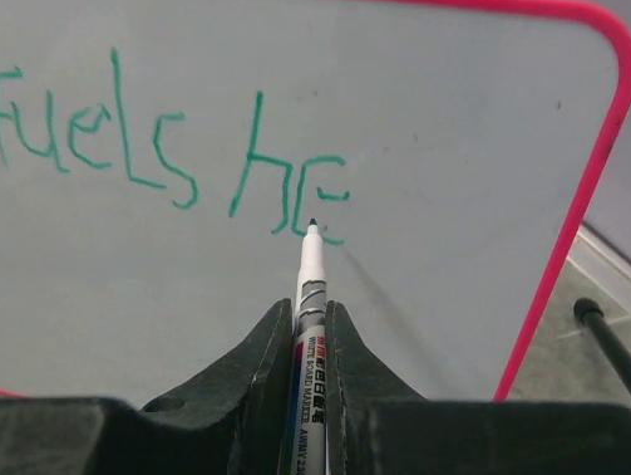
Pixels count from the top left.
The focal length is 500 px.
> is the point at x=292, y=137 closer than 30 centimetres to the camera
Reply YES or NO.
YES
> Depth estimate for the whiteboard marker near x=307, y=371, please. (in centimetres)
12.0 centimetres
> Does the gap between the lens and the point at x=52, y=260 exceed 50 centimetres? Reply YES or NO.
NO
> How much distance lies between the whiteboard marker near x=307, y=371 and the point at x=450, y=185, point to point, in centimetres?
12.8 centimetres
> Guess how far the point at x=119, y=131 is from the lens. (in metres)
0.238 metres
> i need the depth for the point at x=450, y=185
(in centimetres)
21.8 centimetres
